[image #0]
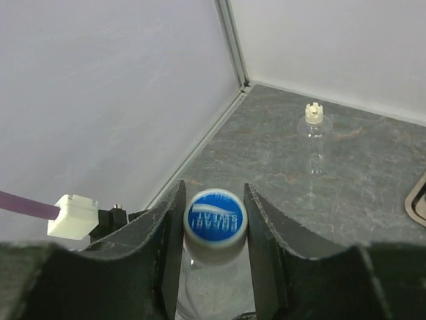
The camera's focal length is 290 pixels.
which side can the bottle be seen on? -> right
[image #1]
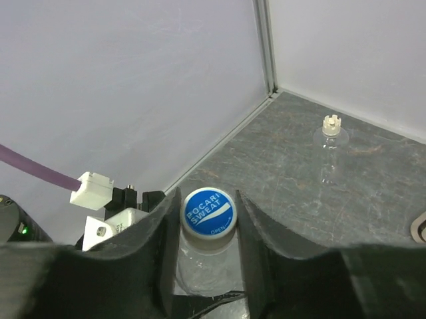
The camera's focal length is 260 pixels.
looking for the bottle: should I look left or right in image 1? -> right
